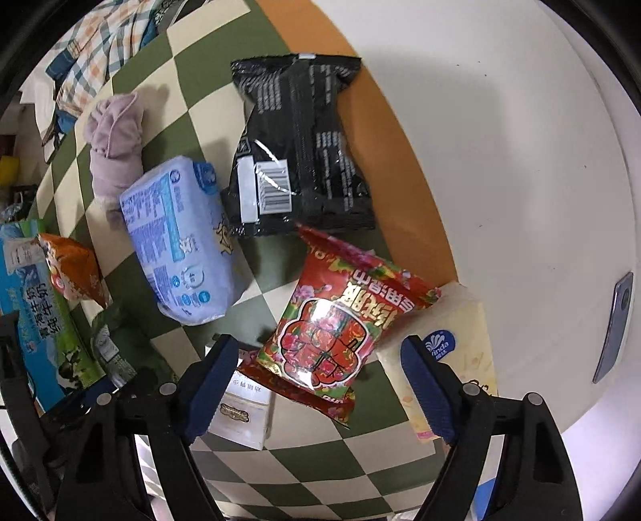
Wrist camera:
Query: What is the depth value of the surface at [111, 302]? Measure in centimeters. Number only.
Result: 17.1
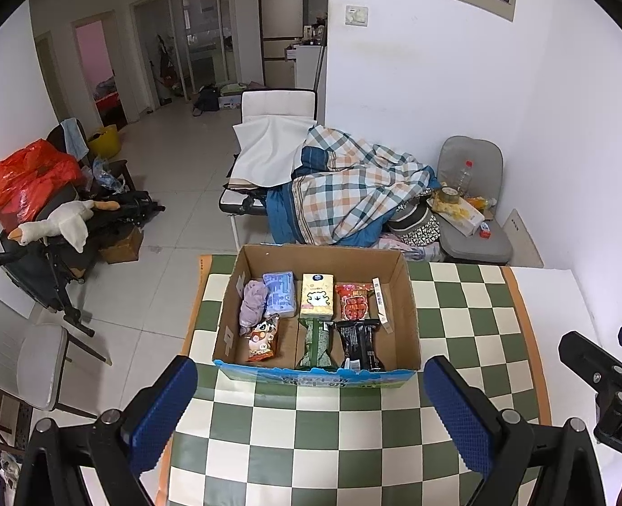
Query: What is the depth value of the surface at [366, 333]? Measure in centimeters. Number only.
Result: 48.8
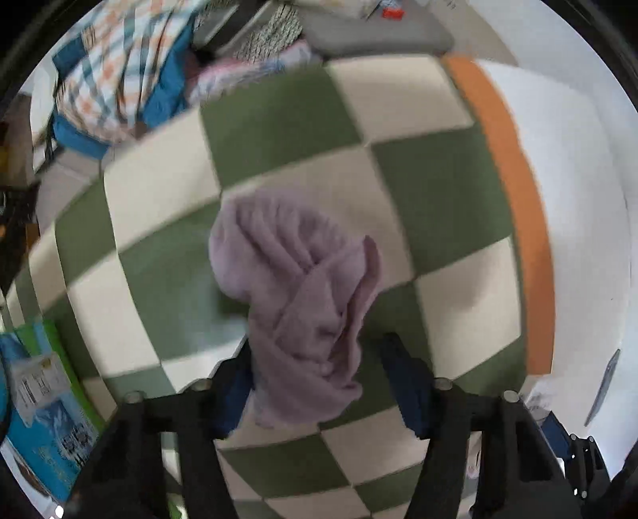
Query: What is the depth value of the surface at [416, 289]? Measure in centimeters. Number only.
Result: 11.6
